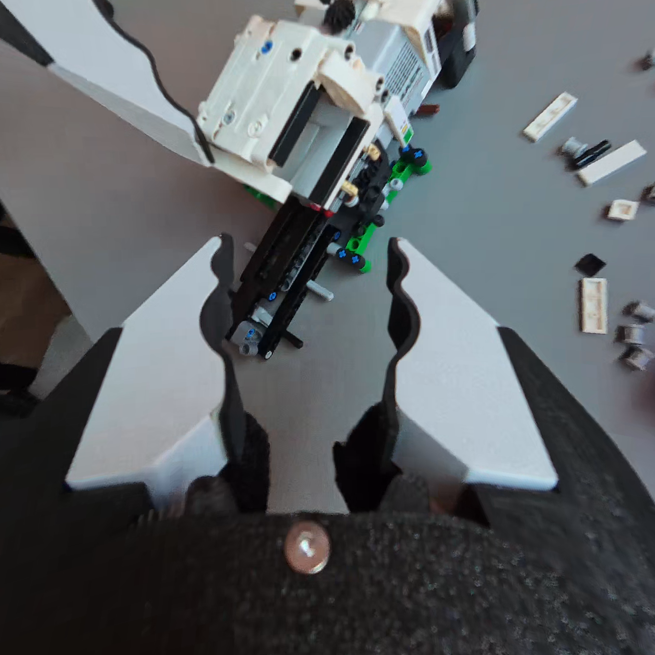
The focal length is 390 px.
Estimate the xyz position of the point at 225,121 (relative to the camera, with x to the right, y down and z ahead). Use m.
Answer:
(-0.043, -0.087, 0.150)

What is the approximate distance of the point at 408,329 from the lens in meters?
0.097

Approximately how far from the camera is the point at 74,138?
0.327 metres

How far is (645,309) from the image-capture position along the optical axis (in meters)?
0.163

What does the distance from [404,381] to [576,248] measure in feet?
0.482

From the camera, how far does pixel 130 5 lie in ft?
1.023

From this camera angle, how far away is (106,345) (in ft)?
0.282

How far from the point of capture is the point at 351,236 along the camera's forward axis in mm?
209

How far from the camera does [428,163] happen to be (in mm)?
200

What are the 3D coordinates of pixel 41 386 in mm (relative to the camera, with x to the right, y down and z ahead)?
(-395, 76, 533)

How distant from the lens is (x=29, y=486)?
6.2 centimetres

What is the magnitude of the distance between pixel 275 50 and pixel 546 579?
17.5cm

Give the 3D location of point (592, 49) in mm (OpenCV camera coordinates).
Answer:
(129, -136, 176)

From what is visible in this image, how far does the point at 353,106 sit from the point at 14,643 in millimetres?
166

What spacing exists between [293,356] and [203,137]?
0.429 ft

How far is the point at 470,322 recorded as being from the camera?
9.5cm
